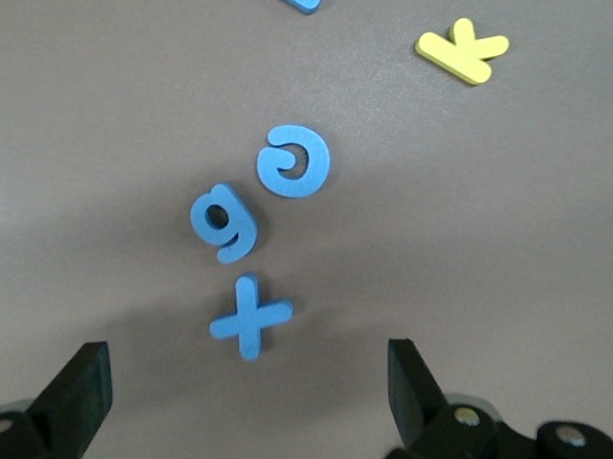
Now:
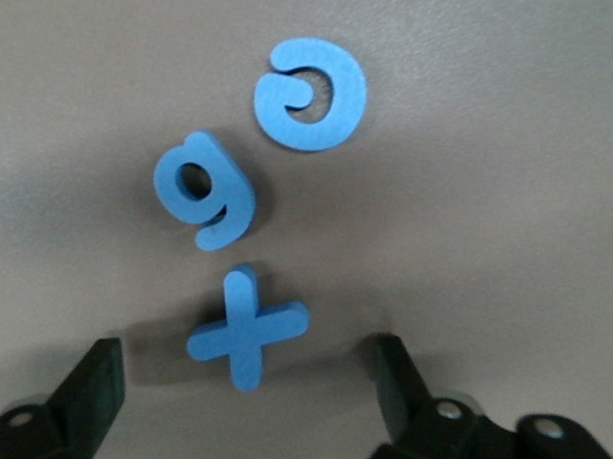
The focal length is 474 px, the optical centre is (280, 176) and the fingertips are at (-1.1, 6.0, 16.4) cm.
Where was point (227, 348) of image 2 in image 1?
[236, 329]
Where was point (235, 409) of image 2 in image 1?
[240, 371]
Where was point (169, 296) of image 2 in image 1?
[196, 294]
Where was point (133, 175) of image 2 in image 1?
[174, 212]
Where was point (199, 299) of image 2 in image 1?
[218, 296]
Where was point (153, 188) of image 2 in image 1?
[189, 221]
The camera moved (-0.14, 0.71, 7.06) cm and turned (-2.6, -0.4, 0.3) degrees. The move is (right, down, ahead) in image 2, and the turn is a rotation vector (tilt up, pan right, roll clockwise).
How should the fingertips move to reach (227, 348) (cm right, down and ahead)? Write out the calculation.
Match in image 1: (236, 329)
Lens distortion: small
With the camera's turn undone = (236, 329) rotated by (2.6, 0.4, -0.3) degrees = (241, 306)
Disparity in y = 306 - 348 = -42 px
Pixels from centre = 306 - 176 = 130 px
Depth = (focal length · move down - pixels from centre · move ahead) / disparity = (474 · 0.71 - 130 · 7.06) / (-42) = (336.54 - 917.8) / (-42) = -581.26 / (-42) = 13.8 cm
Right of the camera = (x - centre x) · depth / focal length = (227 - 280) · 13.8 / 474 = -1.5 cm
Down from the camera = (y - centre y) · depth / focal length = (348 - 176) · 13.8 / 474 = 5.0 cm
From the fingertips = (right, down, depth) - fingertips = (-1.5, 5.0, 13.8) - (-1.1, 6.0, 16.4) = (-0.4, -1.0, -2.6) cm
If I closed now, would that point be between the fingertips? maybe
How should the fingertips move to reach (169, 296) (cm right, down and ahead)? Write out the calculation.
Match in image 1: (196, 294)
Lens distortion: small
With the camera's turn undone = (196, 294) rotated by (2.6, 0.4, -0.3) degrees = (201, 272)
Disparity in x = 201 - 169 = 32 px
Pixels from centre = 201 - 280 = -79 px
Depth = (focal length · move right - pixels from centre · move ahead) / disparity = (474 · (-0.14) - (-79) · 7.06) / 32 = (-66.36 - (-557.74)) / 32 = 491.38 / 32 = 15.4 cm
Right of the camera = (x - centre x) · depth / focal length = (169 - 280) · 15.4 / 474 = -3.6 cm
Down from the camera = (y - centre y) · depth / focal length = (296 - 176) · 15.4 / 474 = 3.9 cm
From the fingertips = (right, down, depth) - fingertips = (-3.6, 3.9, 15.4) - (-1.1, 6.0, 16.4) = (-2.5, -2.1, -1.0) cm
If I closed now, would that point be between the fingertips? no
